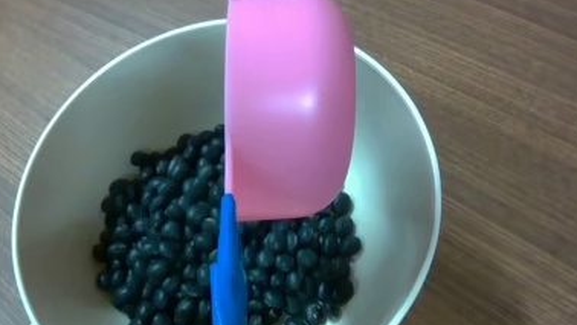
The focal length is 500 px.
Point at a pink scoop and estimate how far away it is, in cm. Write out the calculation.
Location: (290, 77)
Opposite edges: (225, 99), (354, 99)
Size in the image = 354 - 225 = 129 px
True size ≈ 3.5 cm
Depth = focal length · true size / size in the image = 500 · 3.5 / 129 = 13.6 cm
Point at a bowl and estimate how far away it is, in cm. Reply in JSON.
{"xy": [150, 98], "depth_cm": 24.5}
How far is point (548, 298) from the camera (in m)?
0.24
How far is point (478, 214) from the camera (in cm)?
26.7
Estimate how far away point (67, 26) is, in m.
0.40
